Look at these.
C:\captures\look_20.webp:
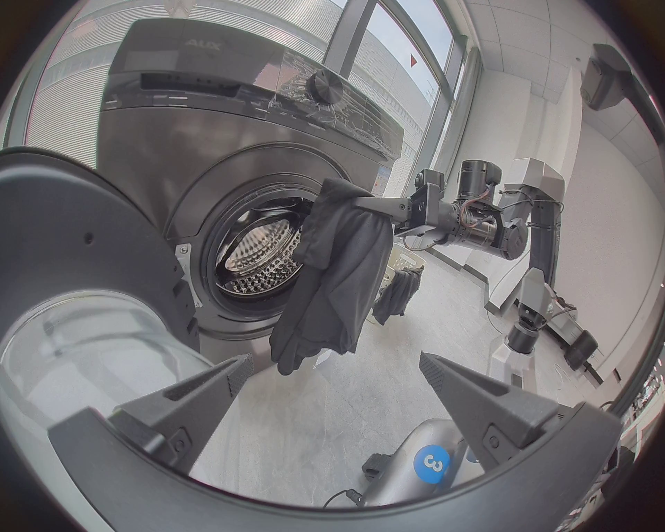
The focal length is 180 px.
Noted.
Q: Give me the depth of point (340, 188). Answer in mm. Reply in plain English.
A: The picture puts point (340, 188) at a depth of 204 millimetres.
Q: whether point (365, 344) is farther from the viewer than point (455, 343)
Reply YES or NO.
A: NO
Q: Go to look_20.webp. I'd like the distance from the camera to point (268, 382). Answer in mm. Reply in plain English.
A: The depth of point (268, 382) is 537 millimetres.
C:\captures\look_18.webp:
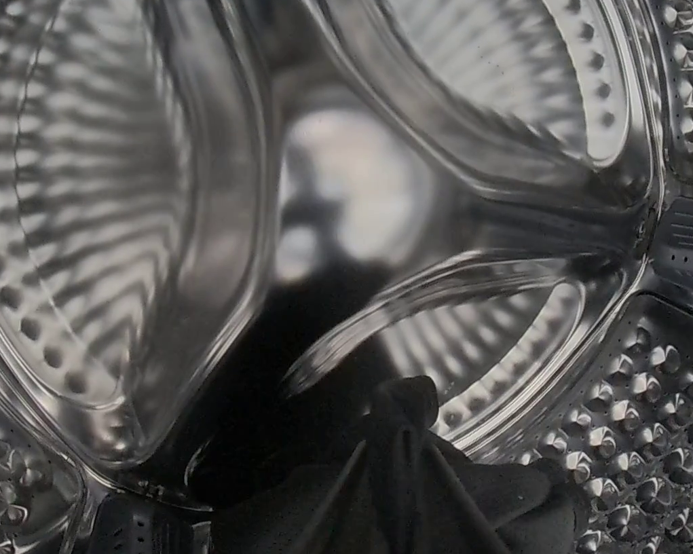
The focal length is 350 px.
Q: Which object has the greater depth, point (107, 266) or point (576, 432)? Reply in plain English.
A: Comparing point (576, 432) and point (107, 266), the more distant object is point (576, 432).
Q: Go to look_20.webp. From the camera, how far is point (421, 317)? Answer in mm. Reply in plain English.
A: From where the picture was taken, point (421, 317) is about 1088 millimetres away.
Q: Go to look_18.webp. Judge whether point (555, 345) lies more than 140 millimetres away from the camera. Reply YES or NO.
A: YES
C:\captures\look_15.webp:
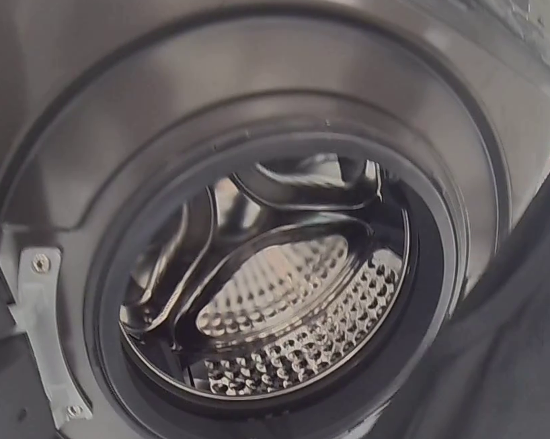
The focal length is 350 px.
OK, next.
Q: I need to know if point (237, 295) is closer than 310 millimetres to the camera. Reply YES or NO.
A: NO
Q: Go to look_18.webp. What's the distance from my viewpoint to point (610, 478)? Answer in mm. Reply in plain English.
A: From where the picture was taken, point (610, 478) is about 189 millimetres away.
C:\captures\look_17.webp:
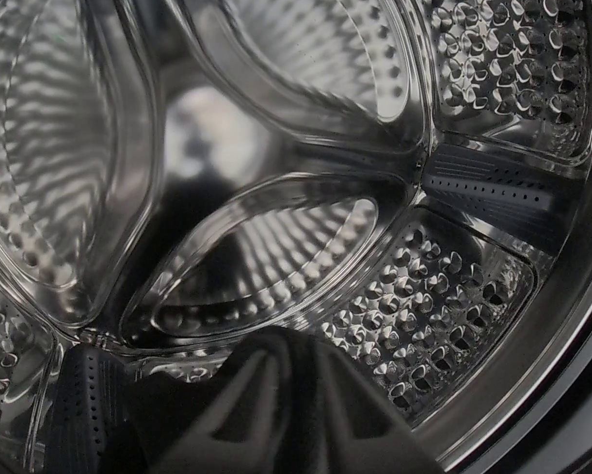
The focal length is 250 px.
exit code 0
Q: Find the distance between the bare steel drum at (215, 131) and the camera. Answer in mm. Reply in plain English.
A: The estimated depth of the bare steel drum at (215, 131) from the camera is 160 millimetres.
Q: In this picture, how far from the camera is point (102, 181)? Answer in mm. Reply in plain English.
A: The camera's distance to point (102, 181) comes out to 151 millimetres.
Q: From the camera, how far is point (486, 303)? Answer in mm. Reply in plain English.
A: The camera's distance to point (486, 303) comes out to 201 millimetres.
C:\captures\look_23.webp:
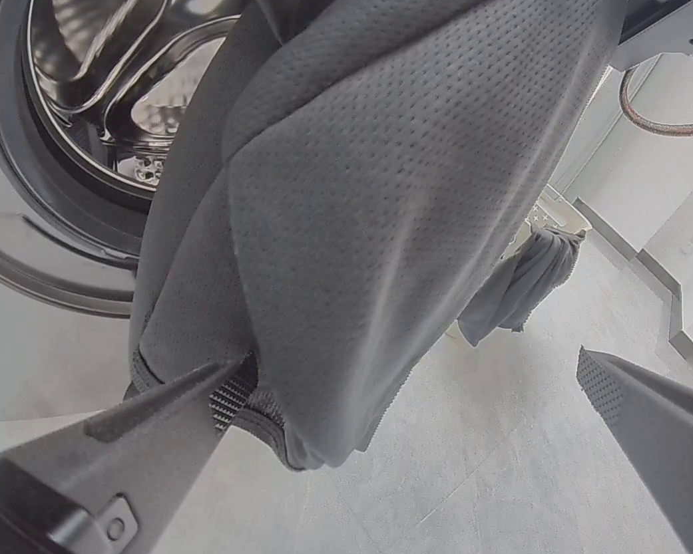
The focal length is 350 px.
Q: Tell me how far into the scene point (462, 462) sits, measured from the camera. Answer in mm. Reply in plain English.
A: The estimated depth of point (462, 462) from the camera is 604 millimetres.
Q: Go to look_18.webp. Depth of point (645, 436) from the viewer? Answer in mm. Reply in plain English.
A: The camera sees point (645, 436) at a depth of 184 millimetres.
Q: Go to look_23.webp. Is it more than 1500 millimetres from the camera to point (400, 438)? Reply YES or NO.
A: NO
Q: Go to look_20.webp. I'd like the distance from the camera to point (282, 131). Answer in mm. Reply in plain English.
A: In camera coordinates, point (282, 131) has a depth of 216 millimetres.
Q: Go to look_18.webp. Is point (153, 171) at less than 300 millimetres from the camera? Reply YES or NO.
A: YES
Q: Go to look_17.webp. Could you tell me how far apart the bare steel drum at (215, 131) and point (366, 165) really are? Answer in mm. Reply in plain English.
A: The real-world distance between the bare steel drum at (215, 131) and point (366, 165) is approximately 153 millimetres.
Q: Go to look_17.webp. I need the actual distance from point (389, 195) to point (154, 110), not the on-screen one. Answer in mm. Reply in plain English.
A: The distance from point (389, 195) to point (154, 110) is 258 millimetres.
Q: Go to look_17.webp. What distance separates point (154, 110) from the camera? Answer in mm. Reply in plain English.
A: The camera sees point (154, 110) at a depth of 138 millimetres.
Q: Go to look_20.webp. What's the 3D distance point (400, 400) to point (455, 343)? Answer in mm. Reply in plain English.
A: The real-world distance between point (400, 400) and point (455, 343) is approximately 632 millimetres.
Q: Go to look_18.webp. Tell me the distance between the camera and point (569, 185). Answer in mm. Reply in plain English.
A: In camera coordinates, point (569, 185) has a depth of 181 millimetres.
